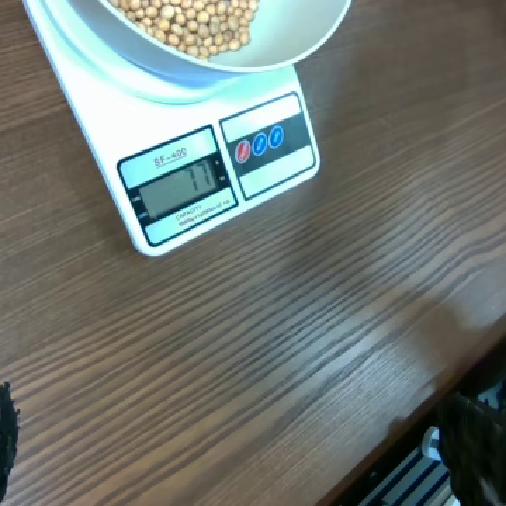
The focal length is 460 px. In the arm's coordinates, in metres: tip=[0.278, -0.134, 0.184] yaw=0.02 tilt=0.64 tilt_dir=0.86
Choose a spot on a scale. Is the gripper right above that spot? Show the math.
Scale: at (204, 146)
Where the gripper would land: (87, 310)
Error right in the image ≈ 0.066 m
Error up in the image ≈ 0.101 m
Image right, in the arm's axes = (cos(yaw), sin(yaw)) = (cos(0.02), sin(0.02)) = (1.000, 0.020)
Image up, in the arm's axes = (-sin(yaw), cos(yaw)) = (-0.020, 1.000)
Move = error right · image right + error up · image up = 0.066 · (1.000, 0.020) + 0.101 · (-0.020, 1.000) = (0.064, 0.102) m
Goal = tip + move = (0.278, -0.134) + (0.064, 0.102) = (0.342, -0.032) m
Length of the move = √(0.064² + 0.102²) = 0.120 m
Lined up (within 0.02 m)? 0.120 ≥ 0.02, so no
